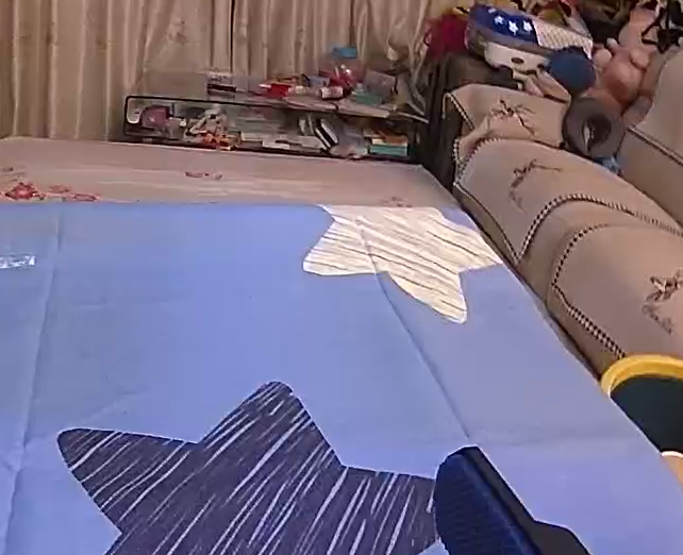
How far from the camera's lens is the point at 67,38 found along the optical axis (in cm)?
257.6

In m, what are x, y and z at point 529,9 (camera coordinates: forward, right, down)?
(2.812, 0.942, -1.220)

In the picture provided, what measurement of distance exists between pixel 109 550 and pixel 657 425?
564mm

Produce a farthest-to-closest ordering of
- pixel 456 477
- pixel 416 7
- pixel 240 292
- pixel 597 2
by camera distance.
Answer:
pixel 416 7
pixel 597 2
pixel 240 292
pixel 456 477

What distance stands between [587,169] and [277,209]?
1.718 metres

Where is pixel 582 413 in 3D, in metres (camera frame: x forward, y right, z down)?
(0.408, 0.164, 0.086)

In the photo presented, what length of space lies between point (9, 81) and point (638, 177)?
8.638ft

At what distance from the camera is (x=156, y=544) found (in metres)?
0.244

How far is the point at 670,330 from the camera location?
1214 millimetres

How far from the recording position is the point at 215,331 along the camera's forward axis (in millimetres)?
394

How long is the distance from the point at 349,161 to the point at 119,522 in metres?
2.476

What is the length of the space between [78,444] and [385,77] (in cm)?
282.6

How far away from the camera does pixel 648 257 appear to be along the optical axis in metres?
1.426

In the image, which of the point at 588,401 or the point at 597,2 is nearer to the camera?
the point at 588,401

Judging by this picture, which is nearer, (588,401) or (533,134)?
(588,401)

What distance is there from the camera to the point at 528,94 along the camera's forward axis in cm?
233.6

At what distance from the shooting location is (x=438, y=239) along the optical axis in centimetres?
59.6

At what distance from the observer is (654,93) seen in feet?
7.194

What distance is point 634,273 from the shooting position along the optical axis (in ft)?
4.558

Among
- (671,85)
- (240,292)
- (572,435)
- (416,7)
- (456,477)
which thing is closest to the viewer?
(456,477)

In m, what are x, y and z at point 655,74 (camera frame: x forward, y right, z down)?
(2.200, 1.236, -0.734)

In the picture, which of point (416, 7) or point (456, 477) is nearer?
point (456, 477)

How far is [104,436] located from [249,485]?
0.243ft
